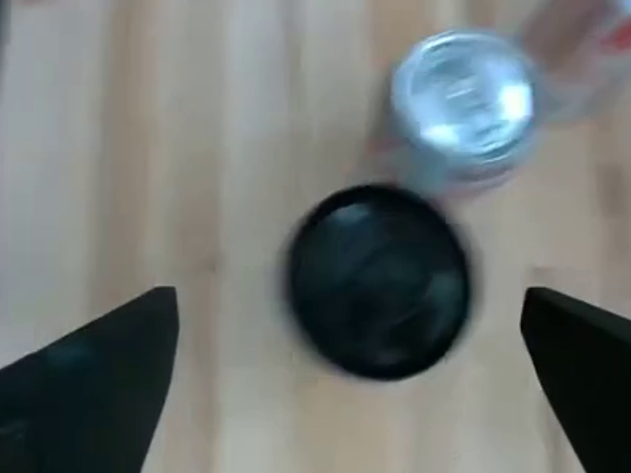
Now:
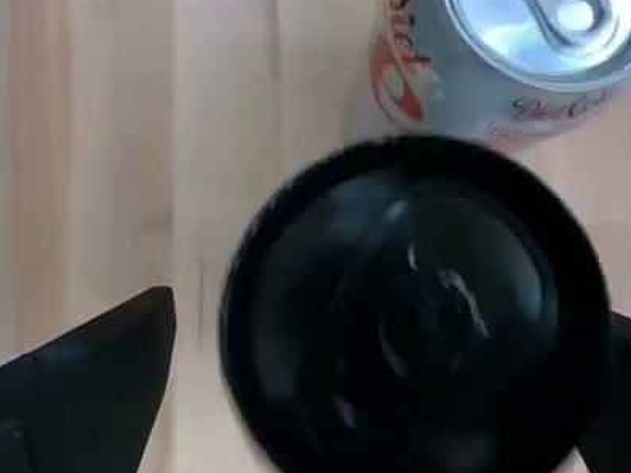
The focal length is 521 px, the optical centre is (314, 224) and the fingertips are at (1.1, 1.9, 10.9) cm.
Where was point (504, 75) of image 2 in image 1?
[439, 155]
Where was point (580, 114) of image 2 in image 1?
[492, 178]
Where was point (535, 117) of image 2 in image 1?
[463, 179]
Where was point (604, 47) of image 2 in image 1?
[498, 139]
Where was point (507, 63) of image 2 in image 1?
[440, 147]
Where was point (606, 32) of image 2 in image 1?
[498, 132]
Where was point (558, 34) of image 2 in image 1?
[469, 132]
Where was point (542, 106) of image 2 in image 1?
[465, 173]
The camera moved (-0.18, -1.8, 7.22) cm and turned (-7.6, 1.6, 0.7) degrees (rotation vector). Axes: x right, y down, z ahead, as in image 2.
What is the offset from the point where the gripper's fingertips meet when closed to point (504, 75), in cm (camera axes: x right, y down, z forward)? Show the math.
Same point in image 1: (439, 155)
Lens distortion: small
Without the rotation = (439, 155) rotated by (7.6, -1.6, -0.7) degrees = (426, 82)
Shift in x = 426 − 504 = -78 px
Pixels from centre = 426 − 314 = 112 px
Depth = (focal length × move right − pixels from centre × move ahead) ÷ shift = (521 × (-0.18) − 112 × 7.22) ÷ (-78) = (-93.78 − 808.64) ÷ (-78) = -902.42 ÷ (-78) = 11.6 cm
Right of the camera = (x − centre x) × depth ÷ focal length = (504 − 314) × 11.6 ÷ 521 = 4.2 cm
Down from the camera = (y − centre y) × depth ÷ focal length = (75 − 224) × 11.6 ÷ 521 = -3.3 cm
Offset = (right, down, depth) − fingertips = (4.2, -3.3, 11.6) − (1.1, 1.9, 10.9) = (3.1, -5.2, 0.7) cm
Between the fingers? no
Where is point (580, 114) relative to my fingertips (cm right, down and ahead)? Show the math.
Same point in image 1: (492, 178)
Lens distortion: small
Without the rotation = (492, 178) rotated by (7.6, -1.6, -0.7) degrees = (478, 106)
Shift in x = 478 − 580 = -102 px
Pixels from centre = 478 − 314 = 164 px
Depth = (focal length × move right − pixels from centre × move ahead) ÷ shift = (521 × (-0.18) − 164 × 7.22) ÷ (-102) = (-93.78 − 1184.08) ÷ (-102) = -1277.86 ÷ (-102) = 12.5 cm
Right of the camera = (x − centre x) × depth ÷ focal length = (580 − 314) × 12.5 ÷ 521 = 6.4 cm
Down from the camera = (y − centre y) × depth ÷ focal length = (114 − 224) × 12.5 ÷ 521 = -2.6 cm
Offset = (right, down, depth) − fingertips = (6.4, -2.6, 12.5) − (1.1, 1.9, 10.9) = (5.3, -4.5, 1.6) cm
Between the fingers? no
